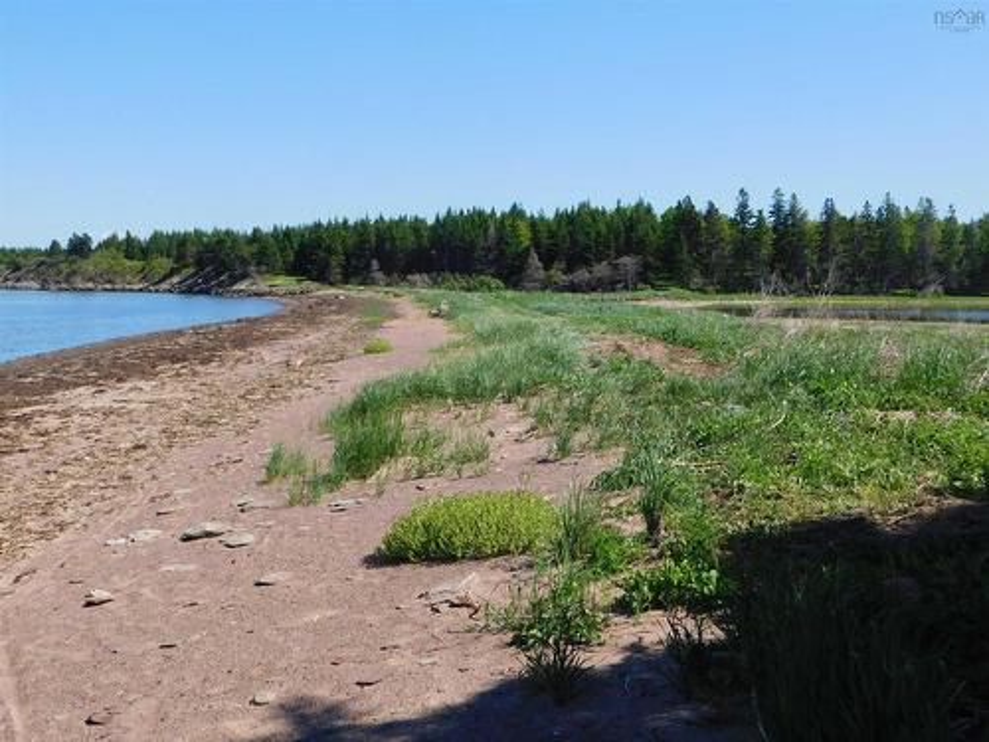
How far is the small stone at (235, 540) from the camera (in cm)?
882.0
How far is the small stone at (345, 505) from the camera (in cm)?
953.9
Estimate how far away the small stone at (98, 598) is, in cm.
755.1
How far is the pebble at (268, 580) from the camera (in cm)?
754.7
